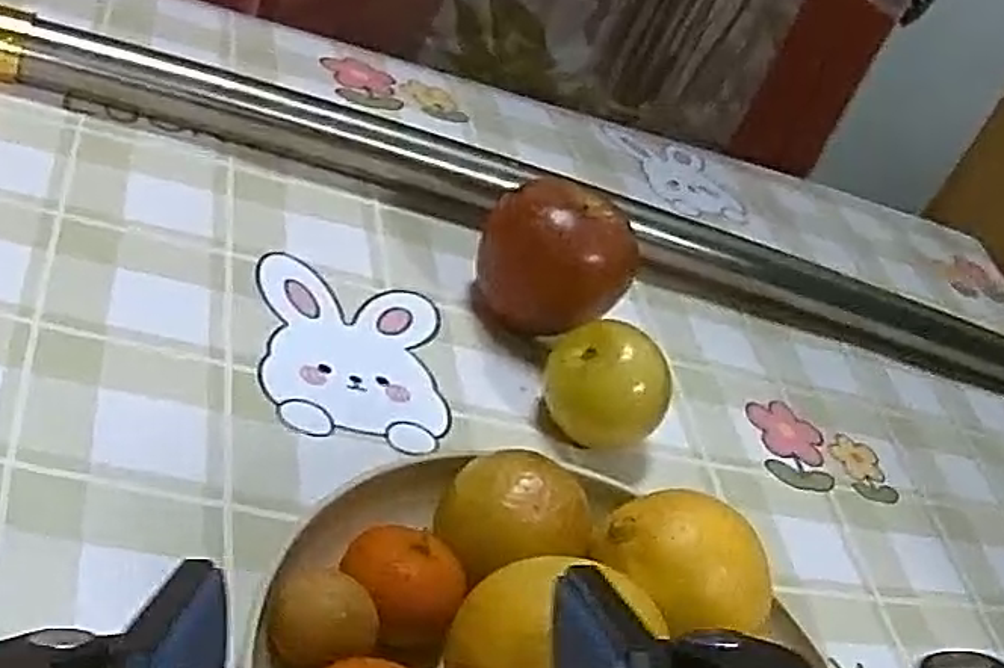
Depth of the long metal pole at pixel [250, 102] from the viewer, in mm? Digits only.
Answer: 477
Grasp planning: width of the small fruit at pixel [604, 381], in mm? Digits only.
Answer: 50
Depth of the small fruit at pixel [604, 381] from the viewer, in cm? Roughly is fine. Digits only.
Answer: 40
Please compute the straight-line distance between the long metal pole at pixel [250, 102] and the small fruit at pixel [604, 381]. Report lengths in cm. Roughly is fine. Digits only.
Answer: 19
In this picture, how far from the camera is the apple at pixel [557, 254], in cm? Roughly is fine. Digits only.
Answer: 43
